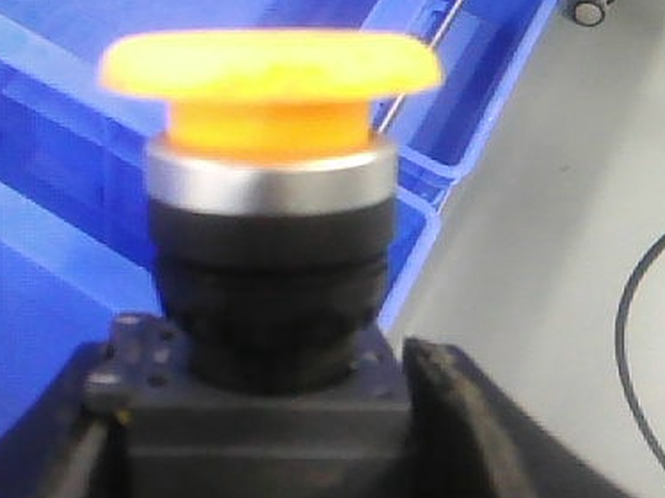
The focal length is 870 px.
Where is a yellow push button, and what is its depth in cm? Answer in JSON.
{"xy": [265, 95], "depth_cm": 8.4}
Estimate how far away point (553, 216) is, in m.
1.081
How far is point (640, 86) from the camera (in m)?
1.198
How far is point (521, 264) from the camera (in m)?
1.050
